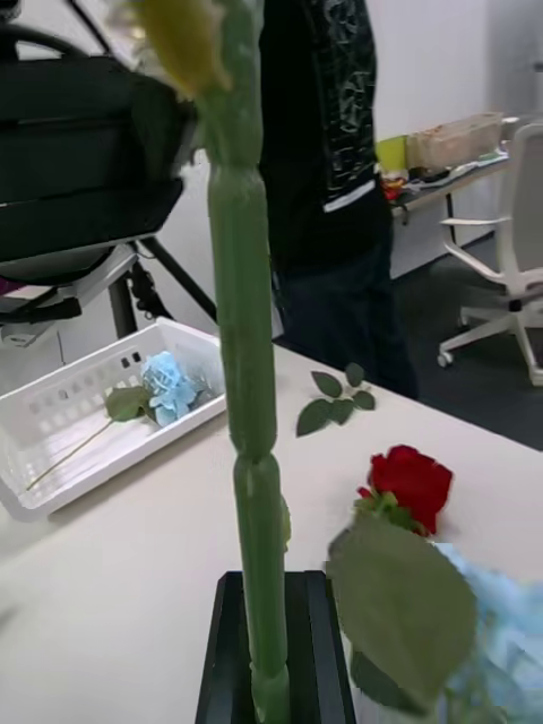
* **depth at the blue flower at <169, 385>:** 0.70 m
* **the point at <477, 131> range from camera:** 2.29 m
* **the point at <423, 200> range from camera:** 1.94 m
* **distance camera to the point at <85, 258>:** 0.21 m
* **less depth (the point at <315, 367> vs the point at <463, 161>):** The point at <315, 367>
